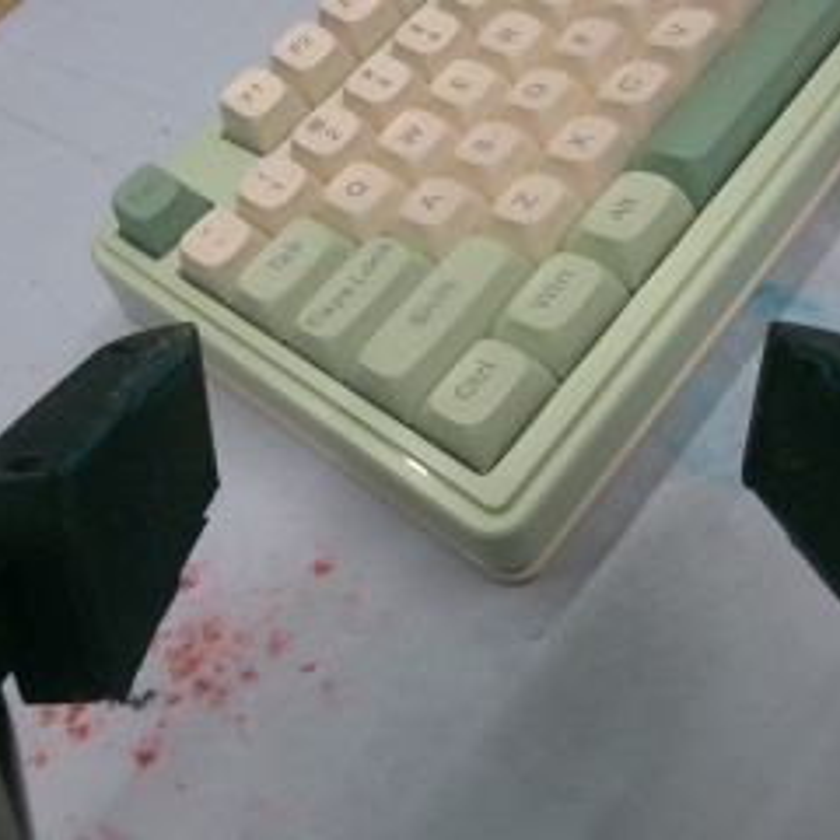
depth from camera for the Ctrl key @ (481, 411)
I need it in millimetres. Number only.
134
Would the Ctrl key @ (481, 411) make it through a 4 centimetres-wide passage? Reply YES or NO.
YES
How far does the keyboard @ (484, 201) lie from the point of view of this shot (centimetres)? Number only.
16.4
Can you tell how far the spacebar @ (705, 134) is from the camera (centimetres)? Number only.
15.3
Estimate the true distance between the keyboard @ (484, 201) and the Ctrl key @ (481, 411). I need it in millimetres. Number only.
55
